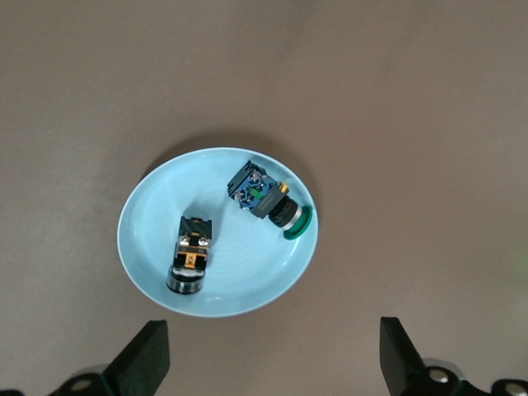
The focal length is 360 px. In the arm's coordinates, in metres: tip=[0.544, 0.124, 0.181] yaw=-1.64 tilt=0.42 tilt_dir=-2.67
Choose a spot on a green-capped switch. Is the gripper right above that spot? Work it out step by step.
Green-capped switch: at (268, 203)
Going straight down, the gripper lands at: (242, 182)
Offset right in the image ≈ 0.020 m
Offset up in the image ≈ -0.021 m
Image right, in the arm's axes = (cos(yaw), sin(yaw)) = (cos(-1.64), sin(-1.64)) = (-0.069, -0.998)
Image up, in the arm's axes = (-sin(yaw), cos(yaw)) = (0.998, -0.069)
Move = offset right * image right + offset up * image up = 0.020 * (-0.069, -0.998) + (-0.021) * (0.998, -0.069) = (-0.022, -0.019) m
Target = tip + move = (0.544, 0.124) + (-0.022, -0.019) = (0.522, 0.105) m
Distance to move = sqrt((-0.022)^2 + (-0.019)^2) = 0.029 m
Lined up (within 0.02 m)? 0.029 >= 0.02, so no
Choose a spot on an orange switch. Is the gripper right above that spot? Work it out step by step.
Orange switch: at (190, 258)
Going straight down, the gripper lands at: (242, 182)
Offset right in the image ≈ -0.054 m
Offset up in the image ≈ -0.066 m
Image right, in the arm's axes = (cos(yaw), sin(yaw)) = (cos(-1.64), sin(-1.64)) = (-0.069, -0.998)
Image up, in the arm's axes = (-sin(yaw), cos(yaw)) = (0.998, -0.069)
Move = offset right * image right + offset up * image up = -0.054 * (-0.069, -0.998) + (-0.066) * (0.998, -0.069) = (-0.062, 0.058) m
Target = tip + move = (0.544, 0.124) + (-0.062, 0.058) = (0.482, 0.182) m
Distance to move = sqrt((-0.062)^2 + 0.058^2) = 0.085 m
Lined up (within 0.02 m)? 0.085 >= 0.02, so no
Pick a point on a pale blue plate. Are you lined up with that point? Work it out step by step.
Pale blue plate: at (250, 274)
Going straight down, the gripper lands at: (242, 182)
Offset right in the image ≈ -0.001 m
Offset up in the image ≈ -0.121 m
Image right, in the arm's axes = (cos(yaw), sin(yaw)) = (cos(-1.64), sin(-1.64)) = (-0.069, -0.998)
Image up, in the arm's axes = (-sin(yaw), cos(yaw)) = (0.998, -0.069)
Move = offset right * image right + offset up * image up = -0.001 * (-0.069, -0.998) + (-0.121) * (0.998, -0.069) = (-0.121, 0.009) m
Target = tip + move = (0.544, 0.124) + (-0.121, 0.009) = (0.423, 0.133) m
Distance to move = sqrt((-0.121)^2 + 0.009^2) = 0.121 m
Lined up (within 0.02 m)? 0.121 >= 0.02, so no
